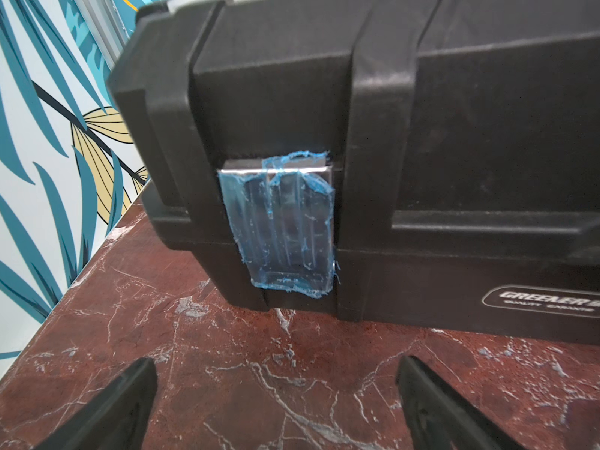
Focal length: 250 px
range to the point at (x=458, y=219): 10.4 cm
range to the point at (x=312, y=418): 15.6 cm
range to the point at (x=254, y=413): 15.9 cm
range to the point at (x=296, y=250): 11.6 cm
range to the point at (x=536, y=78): 7.4 cm
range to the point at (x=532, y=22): 7.1 cm
